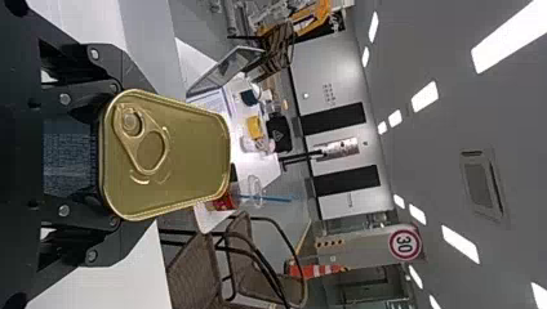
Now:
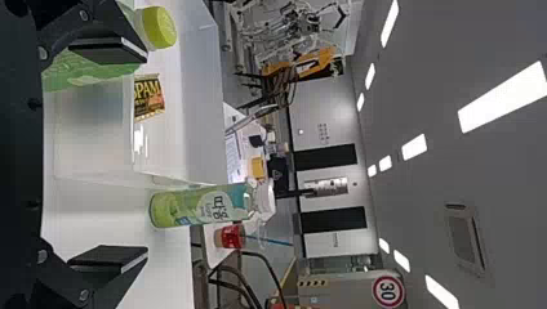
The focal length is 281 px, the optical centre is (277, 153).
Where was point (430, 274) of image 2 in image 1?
[446, 224]
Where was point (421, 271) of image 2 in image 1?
[437, 222]
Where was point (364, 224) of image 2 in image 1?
[377, 182]
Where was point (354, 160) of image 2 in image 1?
[362, 119]
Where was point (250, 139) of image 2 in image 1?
[242, 96]
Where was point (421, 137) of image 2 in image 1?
[431, 85]
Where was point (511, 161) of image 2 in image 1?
[533, 97]
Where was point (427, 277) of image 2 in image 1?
[444, 227]
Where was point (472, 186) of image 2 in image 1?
[489, 129]
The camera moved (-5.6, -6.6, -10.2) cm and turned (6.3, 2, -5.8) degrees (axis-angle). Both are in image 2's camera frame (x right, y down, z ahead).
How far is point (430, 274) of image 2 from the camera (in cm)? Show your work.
In image 1: (446, 224)
Lens distortion: small
Corrected for the turn = (446, 224) rotated by (-6.3, -2, 5.8) degrees = (429, 273)
Disparity in x = 429 - 430 = -1 px, too small to triangulate
Depth: about 450.0 cm
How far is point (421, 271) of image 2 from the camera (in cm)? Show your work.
In image 1: (437, 222)
Lens distortion: small
Corrected for the turn = (437, 222) rotated by (-6.3, -2, 5.8) degrees = (420, 270)
Disparity in x = 420 - 421 = -1 px, too small to triangulate
Depth: about 490.4 cm
